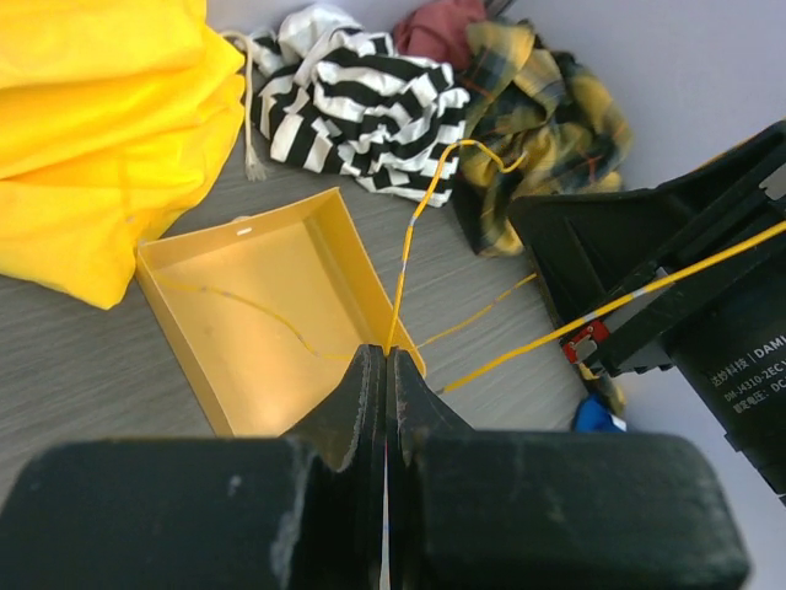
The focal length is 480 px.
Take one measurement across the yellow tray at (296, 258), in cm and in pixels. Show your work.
Actual size ≈ 18.7 cm
Opposite edges: (176, 355), (371, 265)
Apparent size = √((371 - 176)² + (355 - 265)²) = 215 px
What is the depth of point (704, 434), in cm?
61.0
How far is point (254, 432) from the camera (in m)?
0.414
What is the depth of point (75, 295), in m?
0.338
